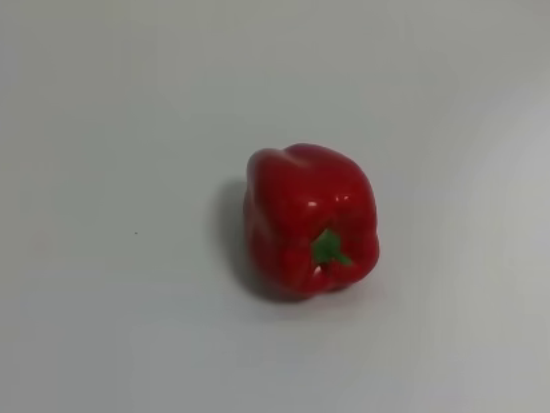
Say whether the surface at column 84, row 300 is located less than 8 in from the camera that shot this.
No.

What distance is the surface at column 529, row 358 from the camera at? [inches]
16.9 in.

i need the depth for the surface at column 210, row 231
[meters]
0.472 m.

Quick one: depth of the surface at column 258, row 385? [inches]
16.1 in.

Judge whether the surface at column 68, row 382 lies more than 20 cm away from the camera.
Yes.

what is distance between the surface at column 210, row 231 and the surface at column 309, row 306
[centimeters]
7.6 cm.

